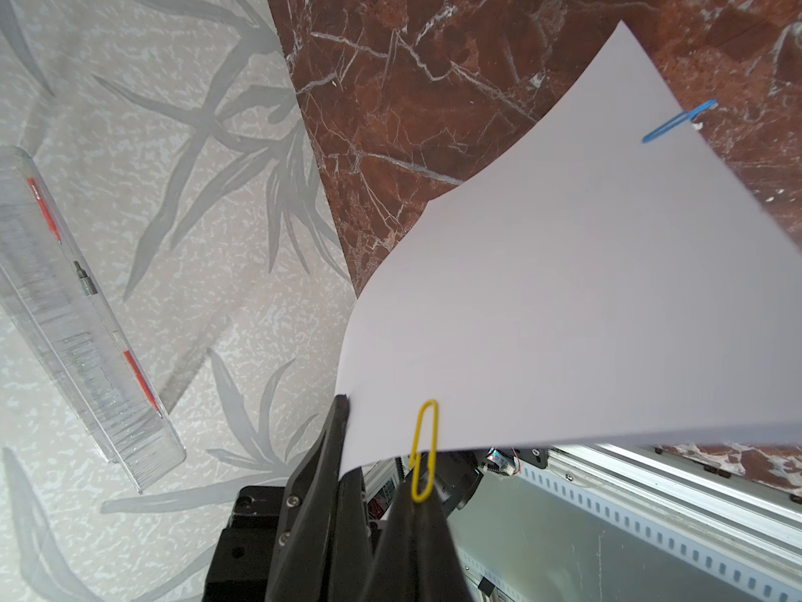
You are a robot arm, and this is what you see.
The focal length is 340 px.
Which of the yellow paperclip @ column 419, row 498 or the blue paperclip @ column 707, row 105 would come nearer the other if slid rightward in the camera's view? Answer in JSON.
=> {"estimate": "the yellow paperclip"}
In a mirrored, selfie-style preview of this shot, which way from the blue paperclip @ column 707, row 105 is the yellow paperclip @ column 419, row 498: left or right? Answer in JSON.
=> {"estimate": "right"}
